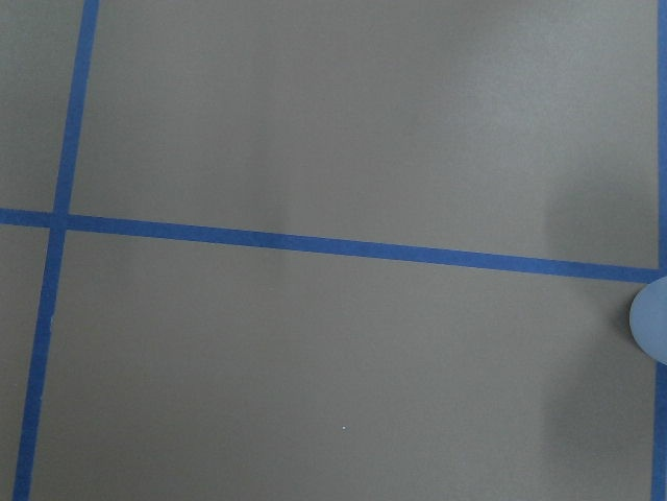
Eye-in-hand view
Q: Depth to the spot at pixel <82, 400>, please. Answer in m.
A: 0.302
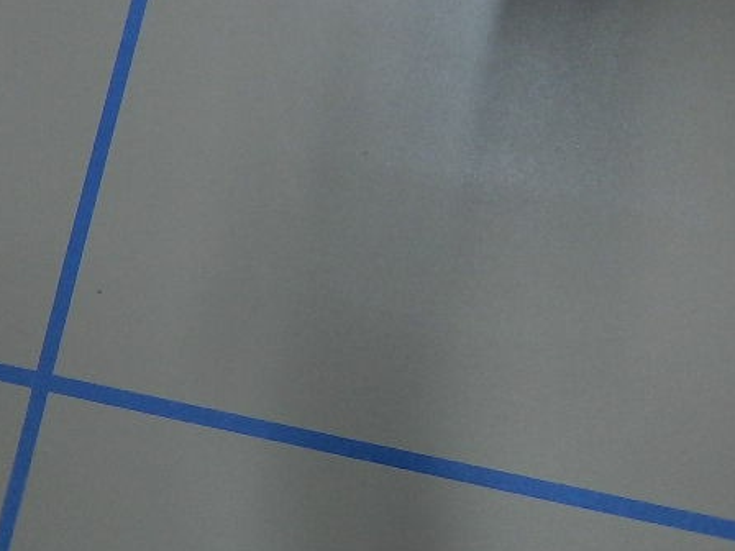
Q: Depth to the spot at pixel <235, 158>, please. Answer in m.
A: 0.439
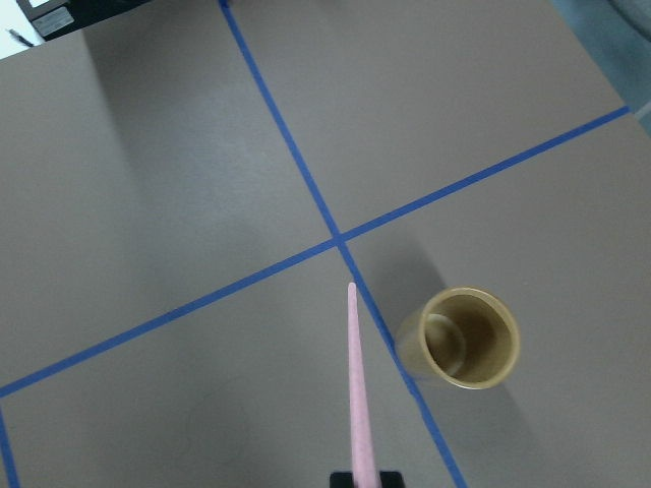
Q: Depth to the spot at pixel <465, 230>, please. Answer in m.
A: 0.529
